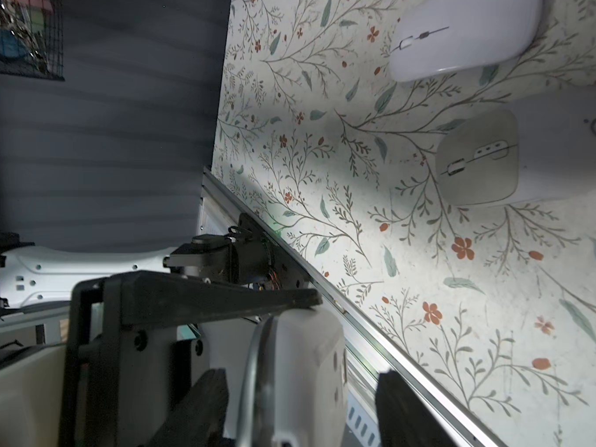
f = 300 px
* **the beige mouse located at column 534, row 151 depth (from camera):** 6.7 inches.
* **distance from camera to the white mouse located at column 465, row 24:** 8.1 inches.
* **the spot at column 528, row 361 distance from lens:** 8.3 inches.
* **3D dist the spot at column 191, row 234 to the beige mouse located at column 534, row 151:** 27.0 inches.
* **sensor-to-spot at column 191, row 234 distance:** 28.5 inches.
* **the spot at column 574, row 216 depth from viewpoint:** 7.3 inches.
